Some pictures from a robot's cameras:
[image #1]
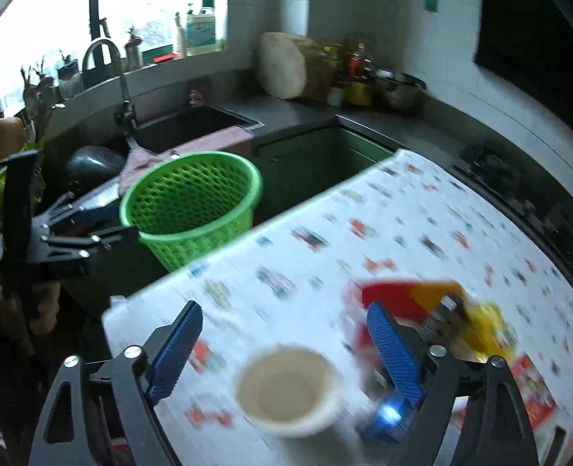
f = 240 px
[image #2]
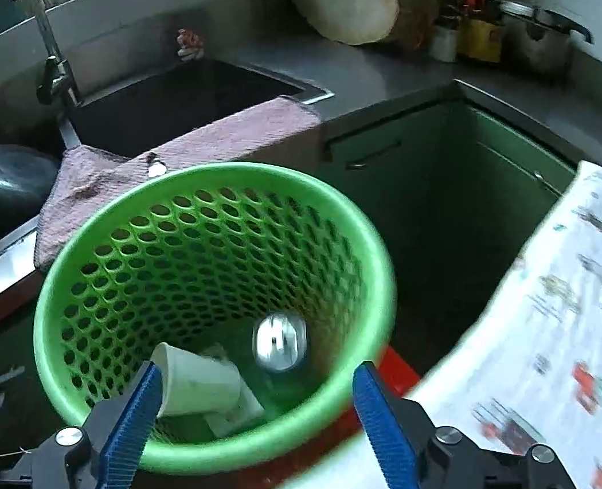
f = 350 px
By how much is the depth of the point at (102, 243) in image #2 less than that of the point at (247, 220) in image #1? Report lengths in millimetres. 122 millimetres
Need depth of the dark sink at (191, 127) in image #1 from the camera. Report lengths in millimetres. ~848 millimetres
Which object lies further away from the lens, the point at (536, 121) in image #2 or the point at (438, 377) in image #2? the point at (536, 121) in image #2
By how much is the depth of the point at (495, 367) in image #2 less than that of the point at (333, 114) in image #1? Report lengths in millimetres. 591 millimetres
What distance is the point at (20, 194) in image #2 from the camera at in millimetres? ~382 millimetres
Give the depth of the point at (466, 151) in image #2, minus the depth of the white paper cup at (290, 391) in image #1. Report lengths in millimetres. 525 millimetres
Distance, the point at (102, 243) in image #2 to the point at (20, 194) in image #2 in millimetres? ~241 millimetres
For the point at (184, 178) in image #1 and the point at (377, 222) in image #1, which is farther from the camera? the point at (184, 178) in image #1
